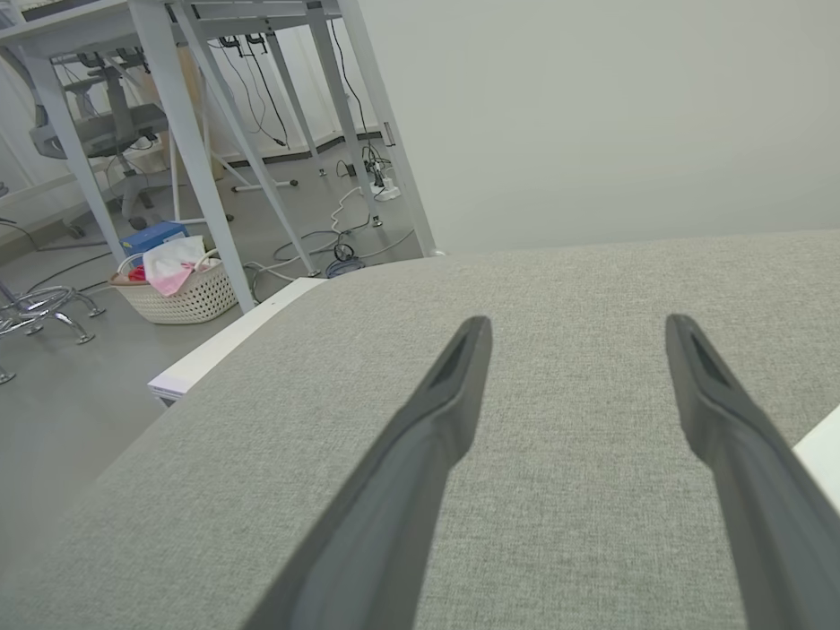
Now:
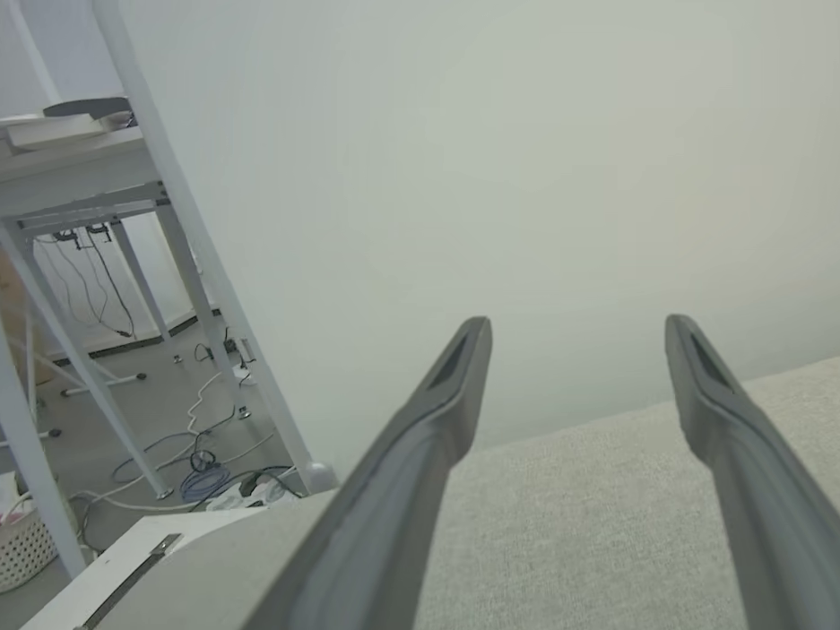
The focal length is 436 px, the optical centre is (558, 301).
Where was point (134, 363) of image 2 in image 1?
[288, 171]
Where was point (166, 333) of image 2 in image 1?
[314, 150]
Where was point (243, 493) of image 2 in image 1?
hidden
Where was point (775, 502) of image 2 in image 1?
on the gripper
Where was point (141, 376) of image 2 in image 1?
[293, 183]
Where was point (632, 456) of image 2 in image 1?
[739, 256]
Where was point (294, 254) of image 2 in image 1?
[435, 36]
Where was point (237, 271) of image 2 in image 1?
[383, 49]
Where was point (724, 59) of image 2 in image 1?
out of view
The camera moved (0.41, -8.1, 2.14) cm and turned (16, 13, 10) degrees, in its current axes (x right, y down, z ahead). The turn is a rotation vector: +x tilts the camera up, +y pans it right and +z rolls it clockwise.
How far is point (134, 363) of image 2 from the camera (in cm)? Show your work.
Match in image 1: (288, 171)
Lens distortion: too large to triangulate
Depth by eye ≈ 211.6 cm
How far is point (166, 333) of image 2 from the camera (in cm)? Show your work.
Match in image 1: (314, 150)
Lens distortion: too large to triangulate
Depth by eye ≈ 211.1 cm
